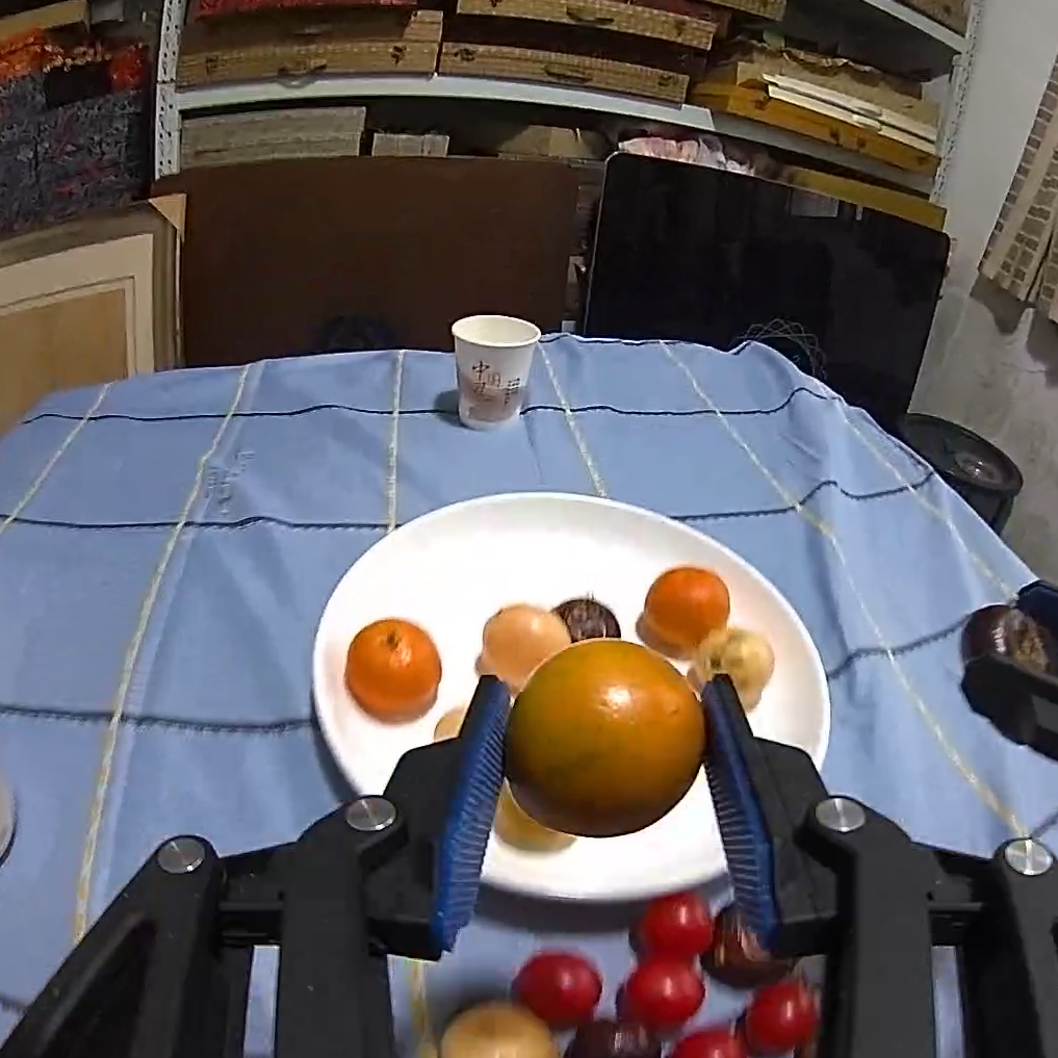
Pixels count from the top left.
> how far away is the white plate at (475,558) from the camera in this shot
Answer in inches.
Depth: 14.8in.
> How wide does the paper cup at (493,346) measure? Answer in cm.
The paper cup at (493,346): about 5.8cm.
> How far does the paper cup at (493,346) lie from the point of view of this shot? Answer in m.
The camera is 0.483m from the paper cup at (493,346).
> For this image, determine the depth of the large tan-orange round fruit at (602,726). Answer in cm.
The large tan-orange round fruit at (602,726) sits about 10.5cm away.
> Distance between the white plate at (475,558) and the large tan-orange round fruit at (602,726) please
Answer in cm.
Roughly 28.3cm in a straight line.
